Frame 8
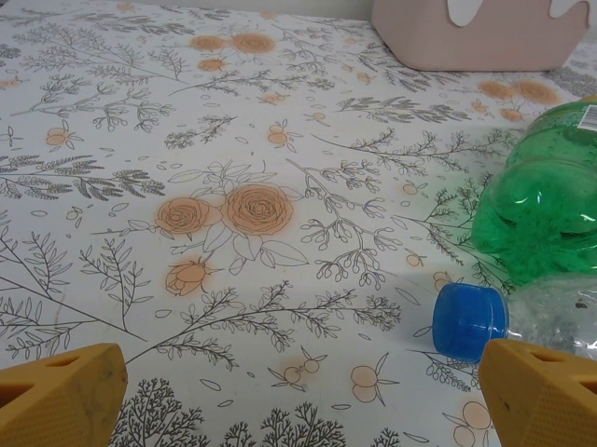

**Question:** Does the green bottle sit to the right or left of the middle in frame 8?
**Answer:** Right

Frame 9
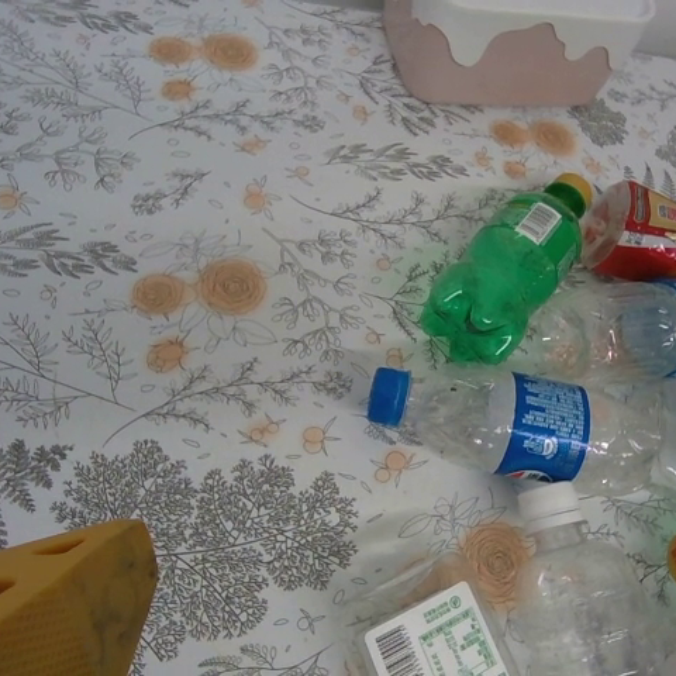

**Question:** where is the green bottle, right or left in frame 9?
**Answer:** Right

